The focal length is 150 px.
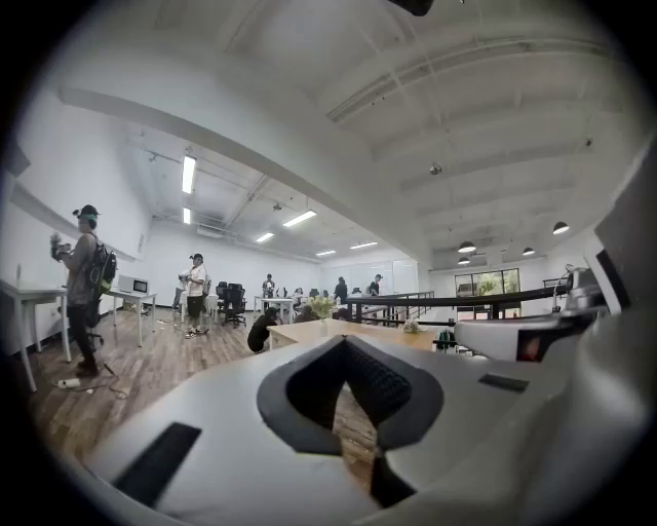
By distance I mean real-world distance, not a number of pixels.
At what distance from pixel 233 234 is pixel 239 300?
2.73m

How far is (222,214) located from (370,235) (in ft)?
18.05

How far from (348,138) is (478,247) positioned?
7.13 metres

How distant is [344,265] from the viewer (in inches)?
253.63

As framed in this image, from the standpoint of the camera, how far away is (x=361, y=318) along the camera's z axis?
173.5 centimetres

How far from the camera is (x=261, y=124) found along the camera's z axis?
3.297 ft

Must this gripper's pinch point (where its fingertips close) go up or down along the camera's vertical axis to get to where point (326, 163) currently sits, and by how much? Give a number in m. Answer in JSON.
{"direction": "up", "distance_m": 1.157}

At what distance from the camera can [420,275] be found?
5.39 meters

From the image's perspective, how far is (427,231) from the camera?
5509 millimetres

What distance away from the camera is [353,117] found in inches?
69.63

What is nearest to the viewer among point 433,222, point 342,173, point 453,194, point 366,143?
point 342,173

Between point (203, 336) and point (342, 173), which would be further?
point (203, 336)

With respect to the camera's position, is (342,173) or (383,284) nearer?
(342,173)

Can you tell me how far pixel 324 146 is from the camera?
160.2 cm

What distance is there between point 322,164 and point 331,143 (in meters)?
0.46

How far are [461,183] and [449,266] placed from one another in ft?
14.01

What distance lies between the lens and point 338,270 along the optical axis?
643.2cm

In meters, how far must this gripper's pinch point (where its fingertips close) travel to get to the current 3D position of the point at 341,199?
1.80

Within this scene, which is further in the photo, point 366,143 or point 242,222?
point 242,222

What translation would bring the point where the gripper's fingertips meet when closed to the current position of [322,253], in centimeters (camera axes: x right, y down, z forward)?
(-60.1, -34.3, 638.8)

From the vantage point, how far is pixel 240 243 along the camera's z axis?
513.9cm

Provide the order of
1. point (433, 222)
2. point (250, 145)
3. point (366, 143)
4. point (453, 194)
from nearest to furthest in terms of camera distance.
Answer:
point (250, 145), point (366, 143), point (453, 194), point (433, 222)

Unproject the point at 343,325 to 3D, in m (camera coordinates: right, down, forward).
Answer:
(0.063, 0.646, 1.468)

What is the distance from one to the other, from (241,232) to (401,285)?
6.18m

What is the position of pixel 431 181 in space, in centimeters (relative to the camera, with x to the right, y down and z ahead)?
(217.5, -181.5, 302.6)

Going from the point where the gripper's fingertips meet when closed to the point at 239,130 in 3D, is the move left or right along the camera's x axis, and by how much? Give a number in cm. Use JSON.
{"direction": "left", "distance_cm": 75.4}

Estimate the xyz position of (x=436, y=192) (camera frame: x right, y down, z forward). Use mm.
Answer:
(2551, -1729, 3394)
